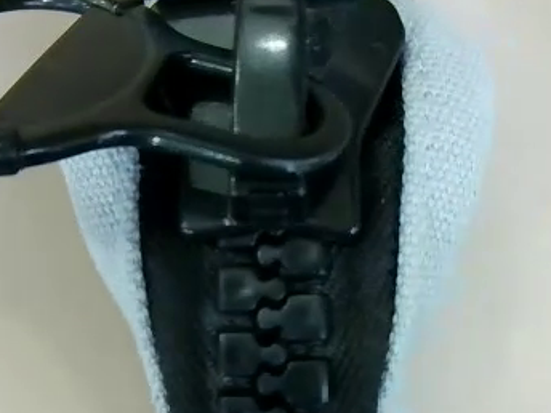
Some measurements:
From the surface at x=34, y=156, how far is the surface at x=15, y=266?
Answer:
4.3 inches.
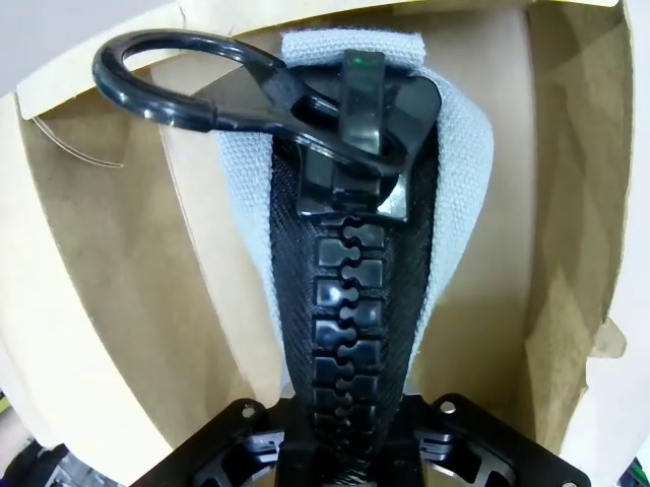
From the surface at x=145, y=408, how far is the surface at x=566, y=260?
Answer:
7.5 inches.
